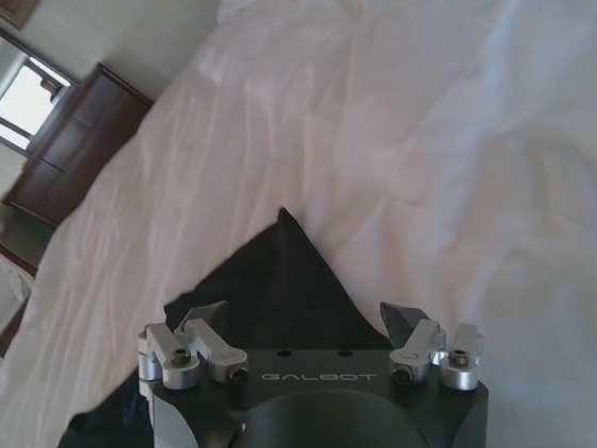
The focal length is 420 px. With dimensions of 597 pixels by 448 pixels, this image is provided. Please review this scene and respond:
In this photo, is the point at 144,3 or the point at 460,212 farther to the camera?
the point at 144,3

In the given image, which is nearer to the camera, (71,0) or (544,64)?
(544,64)

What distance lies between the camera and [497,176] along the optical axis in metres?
0.259

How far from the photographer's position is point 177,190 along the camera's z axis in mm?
690

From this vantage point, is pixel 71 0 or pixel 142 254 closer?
pixel 142 254

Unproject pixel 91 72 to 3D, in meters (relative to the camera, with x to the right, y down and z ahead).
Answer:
(-1.356, -0.992, 2.650)

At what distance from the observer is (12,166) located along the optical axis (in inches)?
120.62

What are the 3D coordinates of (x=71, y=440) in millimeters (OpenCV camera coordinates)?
(-244, 233, 438)

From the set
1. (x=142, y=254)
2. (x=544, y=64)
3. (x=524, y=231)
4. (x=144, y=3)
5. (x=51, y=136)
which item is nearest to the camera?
(x=524, y=231)

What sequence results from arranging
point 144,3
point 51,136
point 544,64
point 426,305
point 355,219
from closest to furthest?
point 426,305
point 544,64
point 355,219
point 51,136
point 144,3

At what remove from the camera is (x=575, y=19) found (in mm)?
273

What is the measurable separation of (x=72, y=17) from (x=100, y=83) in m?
0.658

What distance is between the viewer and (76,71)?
300.9 cm

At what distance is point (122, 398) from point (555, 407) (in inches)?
15.64

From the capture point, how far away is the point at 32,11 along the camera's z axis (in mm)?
2768

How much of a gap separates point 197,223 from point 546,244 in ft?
1.392

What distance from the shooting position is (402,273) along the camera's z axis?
27.7cm

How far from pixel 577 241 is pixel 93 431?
0.464 meters

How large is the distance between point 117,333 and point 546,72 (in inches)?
21.78

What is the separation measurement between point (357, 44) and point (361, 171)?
184 mm

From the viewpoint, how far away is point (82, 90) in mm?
2653

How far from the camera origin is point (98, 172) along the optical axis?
2.849 m

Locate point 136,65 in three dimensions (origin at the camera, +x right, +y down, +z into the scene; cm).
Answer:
(-125.6, -122.9, 314.4)
